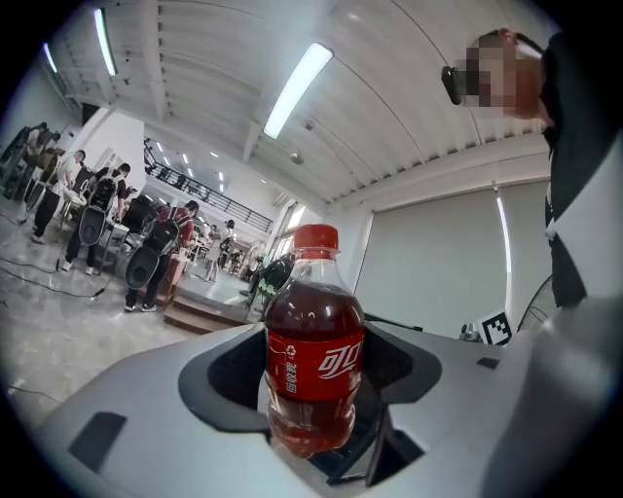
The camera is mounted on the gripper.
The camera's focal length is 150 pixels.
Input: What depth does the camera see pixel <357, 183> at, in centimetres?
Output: 224.1cm
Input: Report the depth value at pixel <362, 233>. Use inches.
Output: 84.6in
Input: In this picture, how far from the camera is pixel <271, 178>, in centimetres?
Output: 249.2cm
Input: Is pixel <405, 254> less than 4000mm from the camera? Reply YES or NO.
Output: YES
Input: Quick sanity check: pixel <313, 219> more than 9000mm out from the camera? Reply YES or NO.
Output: NO
